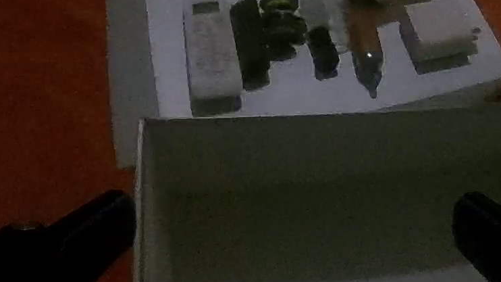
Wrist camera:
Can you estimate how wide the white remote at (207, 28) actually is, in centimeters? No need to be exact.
5 centimeters

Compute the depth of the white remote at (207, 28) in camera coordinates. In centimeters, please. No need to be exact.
48 centimeters

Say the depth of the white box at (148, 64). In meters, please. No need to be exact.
0.49 meters

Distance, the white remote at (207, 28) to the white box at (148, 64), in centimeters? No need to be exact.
7 centimeters

